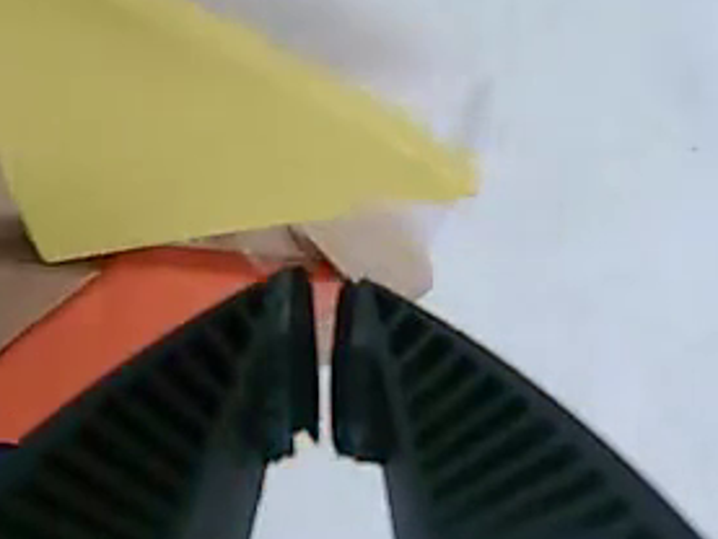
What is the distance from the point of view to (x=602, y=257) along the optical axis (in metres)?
0.191

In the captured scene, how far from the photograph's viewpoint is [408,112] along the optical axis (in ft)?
0.591

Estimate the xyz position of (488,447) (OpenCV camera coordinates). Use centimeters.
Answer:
(1.1, 1.5, 10.4)

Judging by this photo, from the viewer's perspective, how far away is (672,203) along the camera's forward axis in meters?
0.187

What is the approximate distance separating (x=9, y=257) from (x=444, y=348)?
9.1 cm

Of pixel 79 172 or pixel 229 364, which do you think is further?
pixel 79 172

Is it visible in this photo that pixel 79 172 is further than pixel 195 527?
Yes

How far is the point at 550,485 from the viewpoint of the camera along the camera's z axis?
0.099 meters

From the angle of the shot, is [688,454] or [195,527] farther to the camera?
[688,454]

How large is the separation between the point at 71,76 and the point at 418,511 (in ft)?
0.321

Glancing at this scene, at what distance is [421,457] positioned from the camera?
104 mm

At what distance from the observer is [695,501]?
0.212 meters

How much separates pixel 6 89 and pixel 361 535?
0.101 m

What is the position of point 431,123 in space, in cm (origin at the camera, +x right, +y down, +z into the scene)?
(1.1, -2.3, 18.1)

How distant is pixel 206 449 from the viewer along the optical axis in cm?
10.5

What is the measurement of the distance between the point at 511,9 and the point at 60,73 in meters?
0.067

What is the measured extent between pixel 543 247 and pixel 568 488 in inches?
3.73

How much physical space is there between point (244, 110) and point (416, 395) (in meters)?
0.072

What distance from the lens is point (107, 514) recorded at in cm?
9.7

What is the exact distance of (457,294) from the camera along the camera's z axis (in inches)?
7.65

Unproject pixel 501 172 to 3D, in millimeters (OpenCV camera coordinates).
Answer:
(23, -15, 184)
